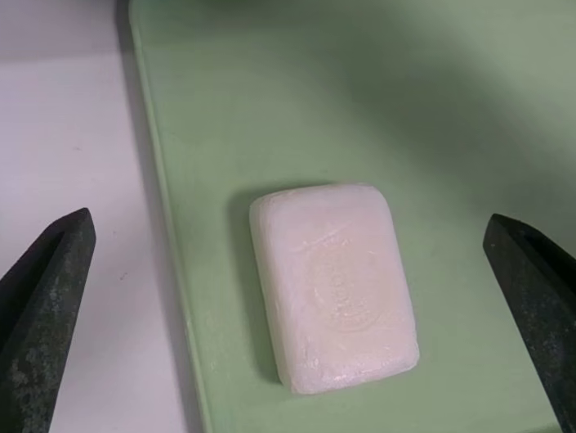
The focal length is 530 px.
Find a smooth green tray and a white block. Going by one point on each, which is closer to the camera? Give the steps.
Smooth green tray: pixel (471, 77), depth ~ 28.7 cm
White block: pixel (340, 314), depth ~ 21.9 cm
Comparison: 21.9 < 28.7
Closer: white block
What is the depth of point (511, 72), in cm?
29.3
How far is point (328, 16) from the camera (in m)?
0.277
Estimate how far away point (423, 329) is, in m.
0.254
